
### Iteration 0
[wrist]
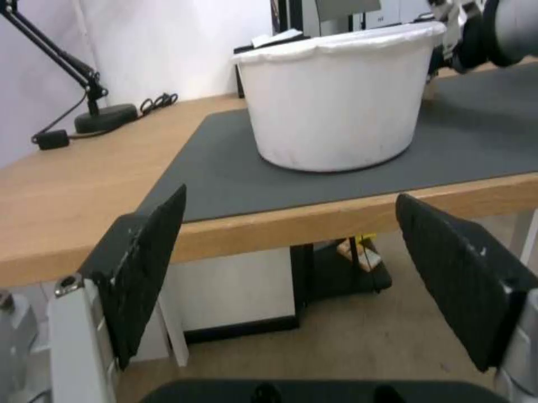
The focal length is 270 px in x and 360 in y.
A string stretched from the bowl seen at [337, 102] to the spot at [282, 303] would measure 97 centimetres.
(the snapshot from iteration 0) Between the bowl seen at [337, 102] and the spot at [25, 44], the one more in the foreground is the bowl seen at [337, 102].
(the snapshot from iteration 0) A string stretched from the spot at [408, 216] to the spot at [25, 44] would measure 103 centimetres.

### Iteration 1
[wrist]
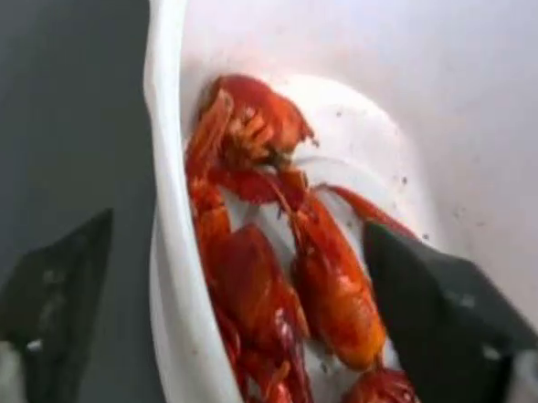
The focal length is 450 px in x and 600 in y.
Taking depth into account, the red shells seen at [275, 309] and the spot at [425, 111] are 12 centimetres apart.

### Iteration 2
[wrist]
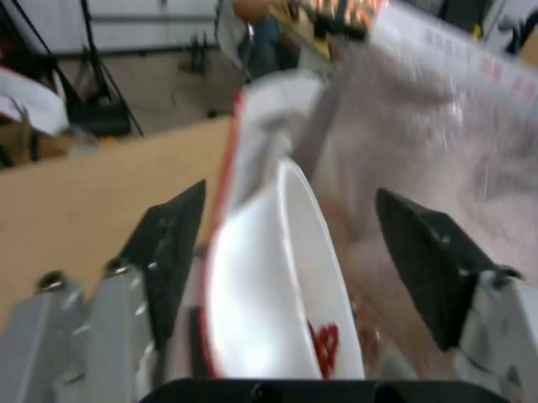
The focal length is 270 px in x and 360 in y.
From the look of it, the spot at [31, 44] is 213 centimetres from the camera.
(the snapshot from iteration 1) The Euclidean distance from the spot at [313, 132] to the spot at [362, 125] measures 3 centimetres.
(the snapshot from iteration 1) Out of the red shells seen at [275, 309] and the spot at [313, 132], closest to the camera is the red shells seen at [275, 309].
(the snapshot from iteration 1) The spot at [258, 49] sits 20 centimetres from the camera.
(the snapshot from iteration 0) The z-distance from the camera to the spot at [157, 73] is 82 centimetres.
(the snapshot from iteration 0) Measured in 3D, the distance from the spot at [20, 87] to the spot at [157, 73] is 39 centimetres.
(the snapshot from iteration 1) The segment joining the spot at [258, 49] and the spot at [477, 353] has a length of 13 centimetres.
